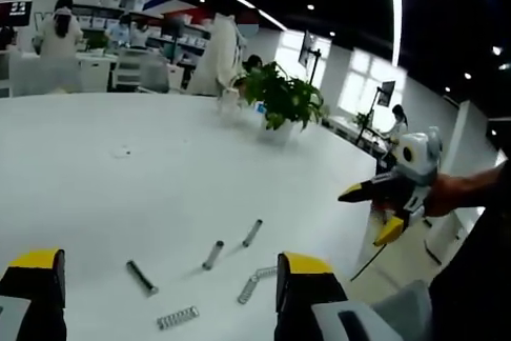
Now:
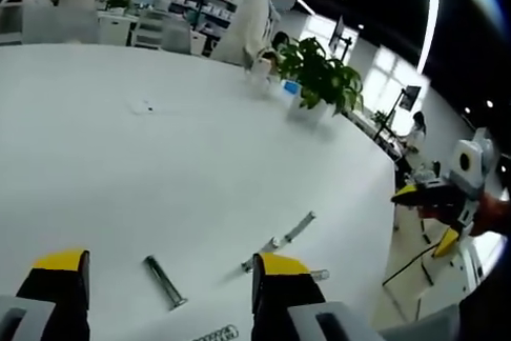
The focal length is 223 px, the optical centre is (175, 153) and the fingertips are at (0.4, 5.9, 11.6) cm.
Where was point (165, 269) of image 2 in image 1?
[142, 268]
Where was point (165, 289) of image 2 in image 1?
[144, 283]
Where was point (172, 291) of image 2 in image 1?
[149, 283]
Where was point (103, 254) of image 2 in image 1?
[90, 262]
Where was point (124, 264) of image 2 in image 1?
[110, 268]
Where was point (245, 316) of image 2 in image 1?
[206, 301]
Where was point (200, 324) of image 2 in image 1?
[170, 306]
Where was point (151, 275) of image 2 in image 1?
[132, 273]
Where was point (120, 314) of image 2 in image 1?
[106, 306]
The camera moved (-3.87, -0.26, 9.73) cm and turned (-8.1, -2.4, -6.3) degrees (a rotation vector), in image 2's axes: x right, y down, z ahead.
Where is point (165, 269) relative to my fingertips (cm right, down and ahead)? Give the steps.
In image 1: (142, 268)
Lens distortion: too large to triangulate
Estimated depth: about 20.6 cm
Right of the camera: about -1.0 cm
Down from the camera: about 11.9 cm
Offset = (right, down, depth) - fingertips = (-1.0, 11.9, 20.6) - (0.4, 5.9, 11.6) = (-1.4, 6.0, 9.0) cm
Between the fingers? no
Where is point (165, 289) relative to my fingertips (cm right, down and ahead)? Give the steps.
In image 1: (144, 283)
Lens distortion: noticeable, but triangulation still works here
Corrected for the turn = (144, 283) rotated by (8.1, 2.4, 6.3) degrees = (144, 240)
Disparity in y = 240 - 289 = -49 px
Pixels from centre = 240 - 153 = 87 px
Depth = (focal length * move down - pixels from centre * move ahead) / disparity = (223 * (-0.26) - 87 * 9.73) / (-49) = (-57.98 - 846.51) / (-49) = -904.49 / (-49) = 18.5 cm
Right of the camera: about -0.9 cm
Down from the camera: about 13.2 cm
Offset = (right, down, depth) - fingertips = (-0.9, 13.2, 18.5) - (0.4, 5.9, 11.6) = (-1.3, 7.3, 6.9) cm
Between the fingers? no
